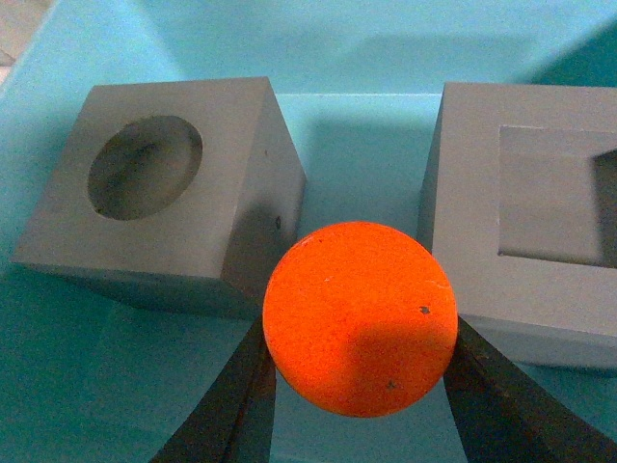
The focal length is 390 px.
**check: width of the cylinder < 3 centimetres? Reply YES or NO.**
NO.

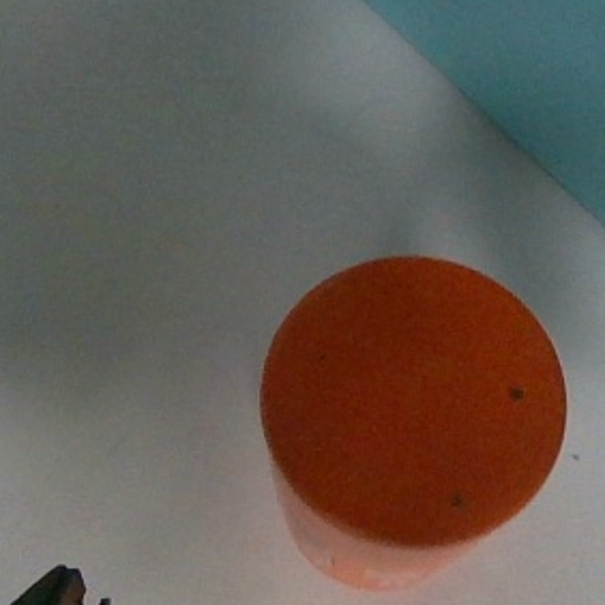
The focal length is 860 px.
**check: width of the orange cylinder < 2.5 centimetres? Reply YES or NO.**
NO.

